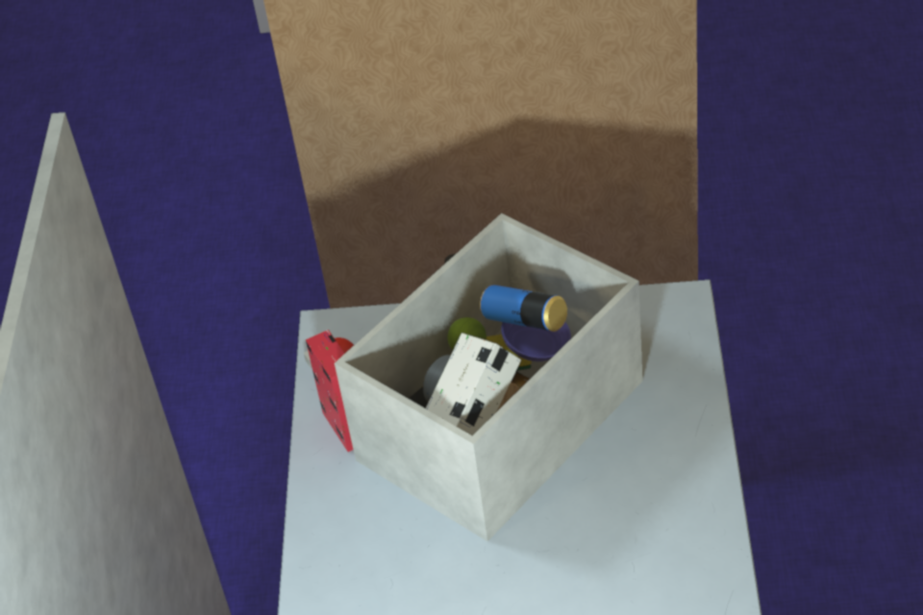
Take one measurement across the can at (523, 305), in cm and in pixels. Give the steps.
Real size ≈ 5.3 cm
Edges: (520, 325), (526, 290)
Size in the image = √((526 - 520)² + (325 - 290)²) = 36 px
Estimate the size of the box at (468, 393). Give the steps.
Real size ≈ 12.7 cm
Edges: (454, 424), (493, 343)
Size in the image = √((493 - 454)² + (424 - 343)²) = 90 px
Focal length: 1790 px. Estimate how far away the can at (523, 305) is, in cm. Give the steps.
Distance = focal length · real size / size in the image = 1790 · 5.3 / 36 = 263.5 cm
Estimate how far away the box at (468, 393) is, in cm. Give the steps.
Distance = focal length · real size / size in the image = 1790 · 12.7 / 90 = 252.6 cm
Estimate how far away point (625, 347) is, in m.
2.67
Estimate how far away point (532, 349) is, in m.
2.73
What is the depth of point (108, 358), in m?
2.80
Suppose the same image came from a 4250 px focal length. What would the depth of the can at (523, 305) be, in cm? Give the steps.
Distance = focal length · real size / size in the image = 4250 · 5.3 / 36 = 625.7 cm
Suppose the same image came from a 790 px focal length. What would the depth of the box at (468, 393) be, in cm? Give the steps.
Distance = focal length · real size / size in the image = 790 · 12.7 / 90 = 111.5 cm
